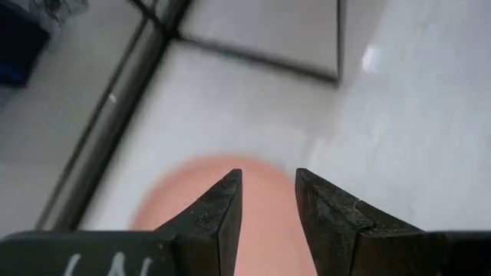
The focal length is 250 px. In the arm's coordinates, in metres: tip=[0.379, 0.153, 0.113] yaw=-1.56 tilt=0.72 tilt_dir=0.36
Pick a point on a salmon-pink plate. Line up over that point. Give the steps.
Salmon-pink plate: at (180, 191)
Spot straight below the gripper: (297, 202)
Gap right in the picture ~ -0.102 m
Gap up in the picture ~ 0.011 m
Picture right, in the arm's axes = (cos(yaw), sin(yaw)) = (cos(-1.56), sin(-1.56)) = (0.011, -1.000)
Picture up, in the arm's axes = (-sin(yaw), cos(yaw)) = (1.000, 0.011)
Move = gap right * picture right + gap up * picture up = -0.102 * (0.011, -1.000) + 0.011 * (1.000, 0.011) = (0.010, 0.102) m
Target = tip + move = (0.379, 0.153) + (0.010, 0.102) = (0.389, 0.255) m
Length of the move = sqrt(0.010**2 + 0.102**2) = 0.102 m
Lined up before moving (within 0.02 m)? 0.102 >= 0.02, so no
